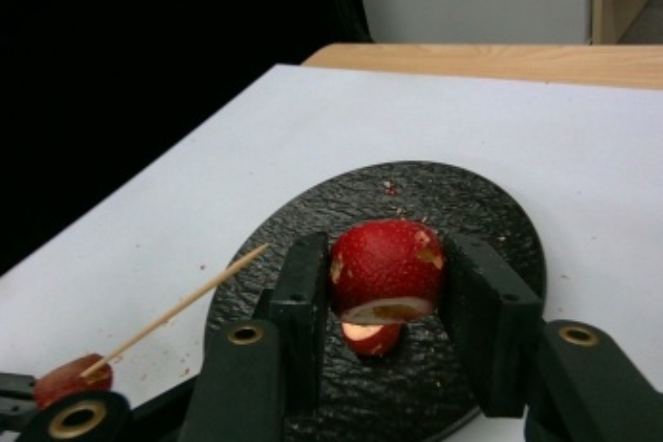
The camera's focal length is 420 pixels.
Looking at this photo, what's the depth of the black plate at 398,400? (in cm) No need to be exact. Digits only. 20
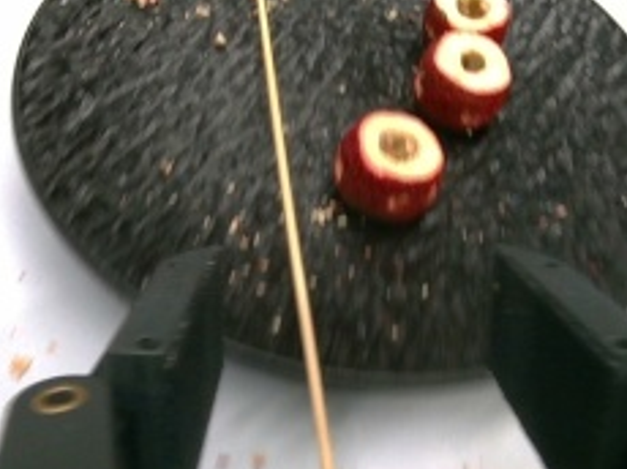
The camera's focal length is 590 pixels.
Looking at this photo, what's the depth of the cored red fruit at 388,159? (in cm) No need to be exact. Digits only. 16
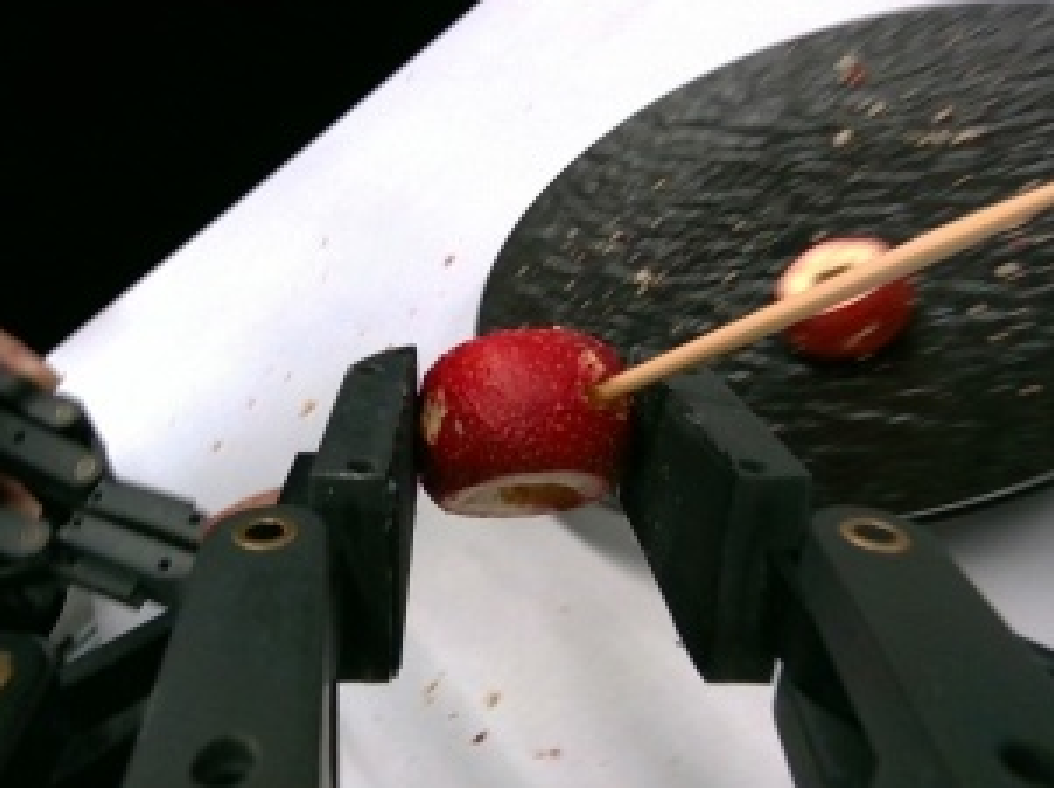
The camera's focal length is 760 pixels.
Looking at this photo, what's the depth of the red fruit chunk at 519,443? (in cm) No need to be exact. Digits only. 9
